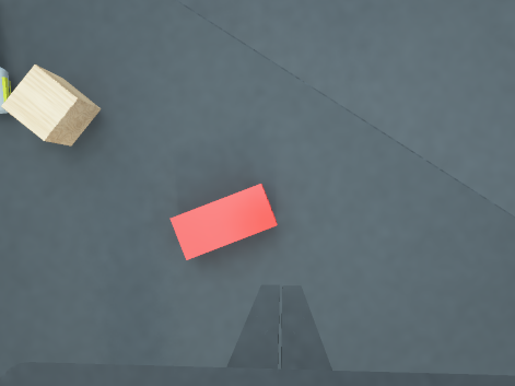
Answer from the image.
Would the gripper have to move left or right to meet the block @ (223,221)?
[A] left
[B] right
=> [A]
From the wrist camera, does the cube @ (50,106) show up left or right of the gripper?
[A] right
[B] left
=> [B]
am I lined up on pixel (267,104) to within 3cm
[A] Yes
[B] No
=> [B]
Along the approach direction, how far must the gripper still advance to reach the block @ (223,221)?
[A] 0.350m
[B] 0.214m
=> [B]
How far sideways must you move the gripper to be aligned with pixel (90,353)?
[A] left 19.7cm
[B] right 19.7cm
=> [A]
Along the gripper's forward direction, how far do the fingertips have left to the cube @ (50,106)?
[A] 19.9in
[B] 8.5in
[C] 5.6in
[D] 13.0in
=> [B]
